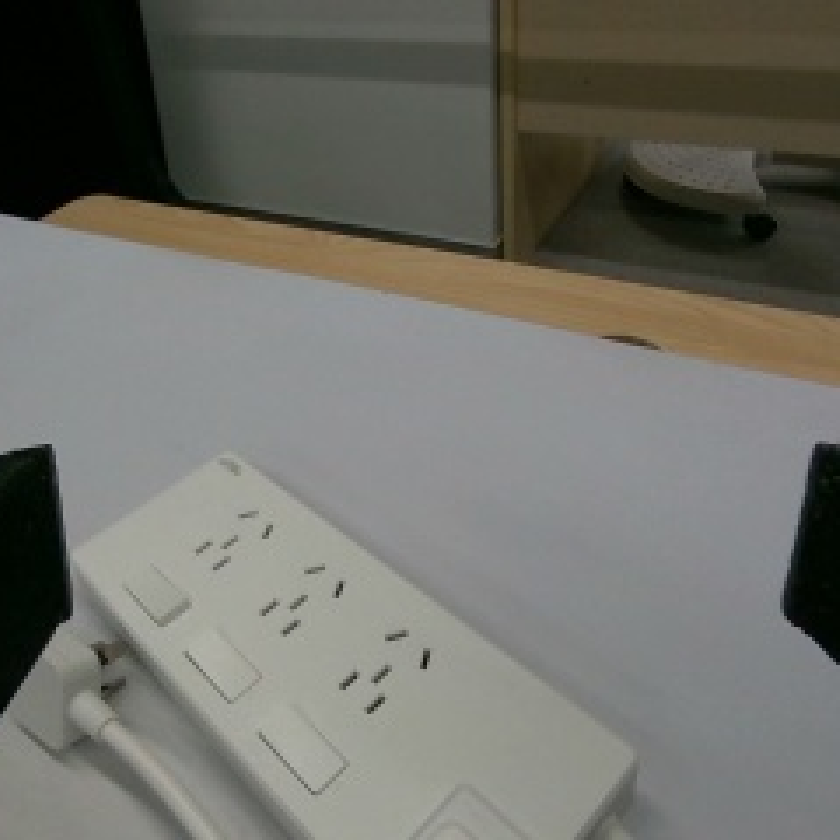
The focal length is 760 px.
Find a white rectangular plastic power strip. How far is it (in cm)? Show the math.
Pixel: (397, 736)
Edge pixels: (262, 797), (414, 591)
Size in pixels = sqrt((414 - 262)^2 + (797 - 591)^2) = 256 px
Physical size: about 8.6 cm
Distance = focal length * physical size / size in pixels = 760 * 8.6 / 256 = 25.5 cm
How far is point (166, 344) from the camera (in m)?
0.48
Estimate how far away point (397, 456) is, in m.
0.37
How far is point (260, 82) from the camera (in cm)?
161.3
